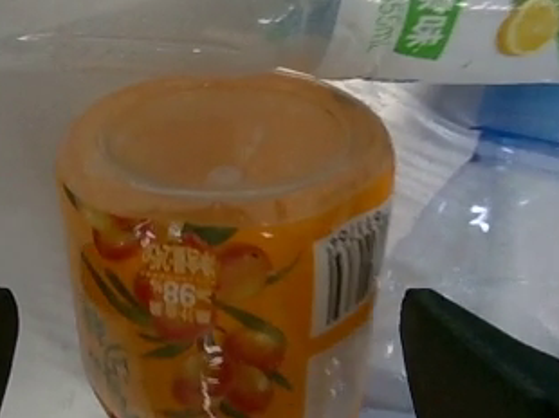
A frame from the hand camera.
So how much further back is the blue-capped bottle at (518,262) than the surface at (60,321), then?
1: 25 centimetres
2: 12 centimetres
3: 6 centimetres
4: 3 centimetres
4

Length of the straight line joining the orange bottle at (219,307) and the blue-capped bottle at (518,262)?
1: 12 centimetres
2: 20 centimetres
1

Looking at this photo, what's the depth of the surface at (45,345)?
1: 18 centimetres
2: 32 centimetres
1

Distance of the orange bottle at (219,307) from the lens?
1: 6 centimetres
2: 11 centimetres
2

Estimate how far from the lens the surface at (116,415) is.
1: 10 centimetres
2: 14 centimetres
2

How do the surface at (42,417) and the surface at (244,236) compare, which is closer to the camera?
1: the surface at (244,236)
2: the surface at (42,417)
1

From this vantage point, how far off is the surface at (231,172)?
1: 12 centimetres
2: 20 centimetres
1

